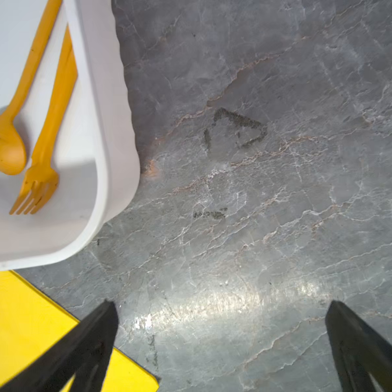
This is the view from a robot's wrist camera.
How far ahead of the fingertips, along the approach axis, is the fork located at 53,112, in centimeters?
Around 12.2 cm.
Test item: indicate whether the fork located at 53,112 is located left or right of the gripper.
Left.
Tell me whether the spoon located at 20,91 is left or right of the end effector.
Left.
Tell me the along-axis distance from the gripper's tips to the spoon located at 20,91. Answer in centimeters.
Around 13.0 cm.
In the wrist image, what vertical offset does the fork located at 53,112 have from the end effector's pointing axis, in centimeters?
6.0 cm up.
